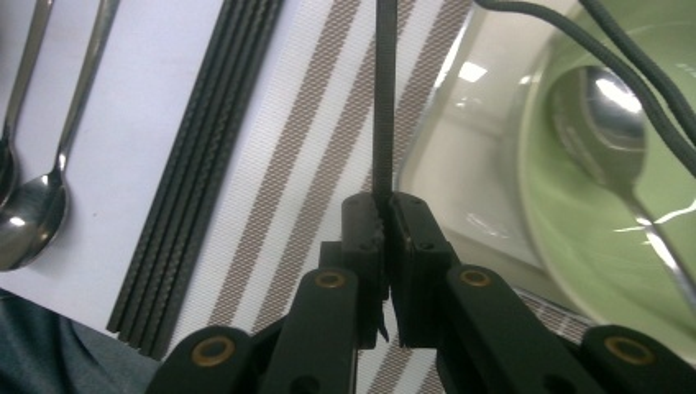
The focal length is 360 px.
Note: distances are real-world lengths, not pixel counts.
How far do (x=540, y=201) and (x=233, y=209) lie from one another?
14.3 centimetres

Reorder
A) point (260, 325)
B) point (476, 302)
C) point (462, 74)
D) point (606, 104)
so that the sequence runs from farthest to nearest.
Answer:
point (260, 325)
point (462, 74)
point (606, 104)
point (476, 302)

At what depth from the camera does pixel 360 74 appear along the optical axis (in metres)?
0.164

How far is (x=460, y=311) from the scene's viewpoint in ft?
0.208

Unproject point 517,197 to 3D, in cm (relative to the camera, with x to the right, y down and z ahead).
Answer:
(7.6, 0.0, 16.0)

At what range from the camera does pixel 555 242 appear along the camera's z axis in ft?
0.509

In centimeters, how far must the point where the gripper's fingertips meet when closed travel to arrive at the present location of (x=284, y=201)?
7.5

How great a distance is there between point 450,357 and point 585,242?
0.390 ft

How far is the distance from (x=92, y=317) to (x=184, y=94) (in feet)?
0.432

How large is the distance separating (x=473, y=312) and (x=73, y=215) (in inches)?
8.20

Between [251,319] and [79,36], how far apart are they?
16.4cm

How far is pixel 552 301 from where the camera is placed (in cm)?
16.8

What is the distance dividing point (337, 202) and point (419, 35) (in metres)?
0.085

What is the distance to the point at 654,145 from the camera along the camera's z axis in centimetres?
14.7

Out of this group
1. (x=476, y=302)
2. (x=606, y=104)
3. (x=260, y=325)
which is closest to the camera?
(x=476, y=302)

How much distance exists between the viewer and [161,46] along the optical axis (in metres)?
0.171

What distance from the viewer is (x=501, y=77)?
0.521 ft

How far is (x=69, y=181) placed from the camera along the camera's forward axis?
184mm

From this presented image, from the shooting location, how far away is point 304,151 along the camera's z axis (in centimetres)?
17.1

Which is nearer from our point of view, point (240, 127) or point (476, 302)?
point (476, 302)

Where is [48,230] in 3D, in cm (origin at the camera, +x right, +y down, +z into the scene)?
(-14.7, 1.6, 17.4)

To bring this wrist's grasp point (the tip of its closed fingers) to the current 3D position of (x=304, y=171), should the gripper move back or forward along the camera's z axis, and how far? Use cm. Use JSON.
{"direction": "forward", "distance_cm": 6.0}

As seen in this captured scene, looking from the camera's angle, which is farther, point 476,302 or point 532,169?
point 532,169

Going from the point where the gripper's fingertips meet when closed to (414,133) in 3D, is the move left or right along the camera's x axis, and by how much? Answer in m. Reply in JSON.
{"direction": "right", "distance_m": 0.022}

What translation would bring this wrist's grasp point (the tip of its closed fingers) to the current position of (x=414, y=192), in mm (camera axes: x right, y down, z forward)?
(22, -9, 55)

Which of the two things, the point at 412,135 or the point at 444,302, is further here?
the point at 412,135

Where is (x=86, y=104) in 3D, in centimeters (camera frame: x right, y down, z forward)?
(-13.1, -4.7, 17.7)
